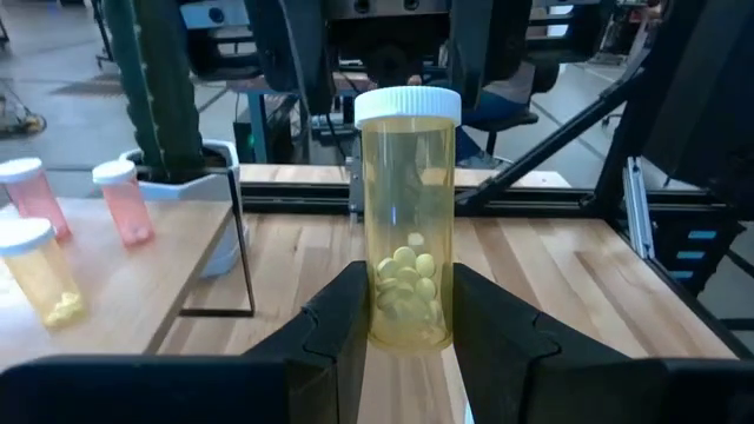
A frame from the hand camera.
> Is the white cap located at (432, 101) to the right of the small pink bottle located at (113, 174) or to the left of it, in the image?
Right
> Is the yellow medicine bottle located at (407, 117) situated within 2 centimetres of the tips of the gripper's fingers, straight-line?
No
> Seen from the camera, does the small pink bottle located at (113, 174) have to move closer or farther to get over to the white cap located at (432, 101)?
Closer
